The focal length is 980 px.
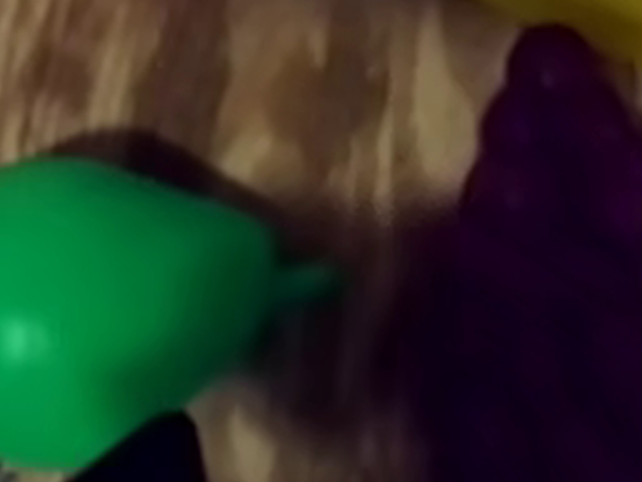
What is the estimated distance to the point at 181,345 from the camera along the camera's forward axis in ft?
0.62

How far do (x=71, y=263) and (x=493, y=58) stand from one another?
10.4cm

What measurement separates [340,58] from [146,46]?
0.156 feet

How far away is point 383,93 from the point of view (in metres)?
0.22

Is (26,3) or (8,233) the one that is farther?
(26,3)

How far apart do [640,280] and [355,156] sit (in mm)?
76

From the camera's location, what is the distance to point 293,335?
22.7 cm

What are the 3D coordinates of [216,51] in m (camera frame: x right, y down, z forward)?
(-0.025, -0.044, 0.225)

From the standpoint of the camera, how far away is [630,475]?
0.17 metres

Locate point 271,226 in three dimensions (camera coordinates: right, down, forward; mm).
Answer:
(-12, -3, 226)

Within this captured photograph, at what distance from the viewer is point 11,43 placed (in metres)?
0.23

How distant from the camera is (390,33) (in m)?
0.22

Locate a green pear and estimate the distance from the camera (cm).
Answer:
(76, 308), 17.9 cm

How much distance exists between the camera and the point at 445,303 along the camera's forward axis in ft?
0.62

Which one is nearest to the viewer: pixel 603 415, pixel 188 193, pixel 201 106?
pixel 603 415

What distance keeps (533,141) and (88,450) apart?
0.11 m

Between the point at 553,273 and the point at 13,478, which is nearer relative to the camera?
the point at 553,273

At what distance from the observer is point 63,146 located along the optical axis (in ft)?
0.76
